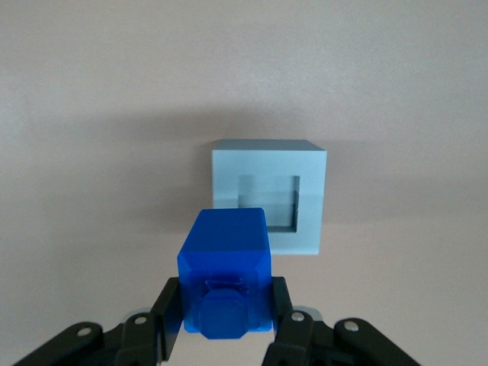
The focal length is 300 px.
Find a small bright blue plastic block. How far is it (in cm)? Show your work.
Location: (225, 268)
Edge pixels: (179, 276), (271, 271)
Size in the image = √((271 - 179)² + (276 - 271)²) = 92 px
Actual size ≈ 4.4 cm
Distance = focal length · actual size / size in the image = 300 · 4.4 / 92 = 14.3 cm
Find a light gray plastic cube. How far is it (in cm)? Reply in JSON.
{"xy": [268, 195], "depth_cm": 24.8}
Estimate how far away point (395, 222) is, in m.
0.326
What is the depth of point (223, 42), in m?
0.283
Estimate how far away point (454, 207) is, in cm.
32.3
